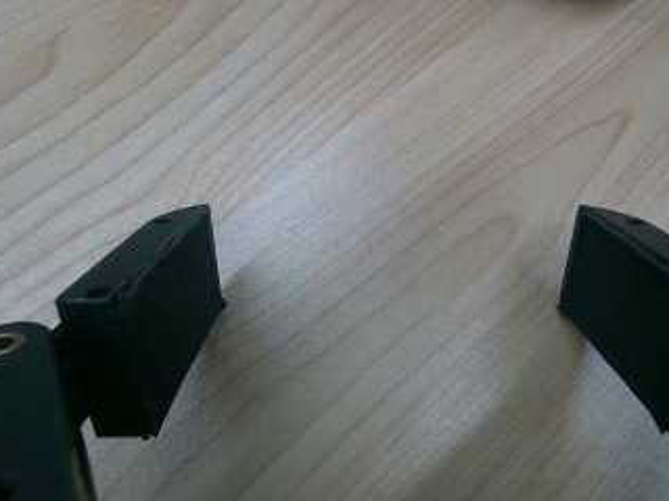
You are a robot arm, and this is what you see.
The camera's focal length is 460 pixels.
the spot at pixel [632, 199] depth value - 0.113 m
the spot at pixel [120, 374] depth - 0.068 m
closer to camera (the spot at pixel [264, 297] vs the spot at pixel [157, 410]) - the spot at pixel [157, 410]
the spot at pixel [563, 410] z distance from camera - 0.093 m
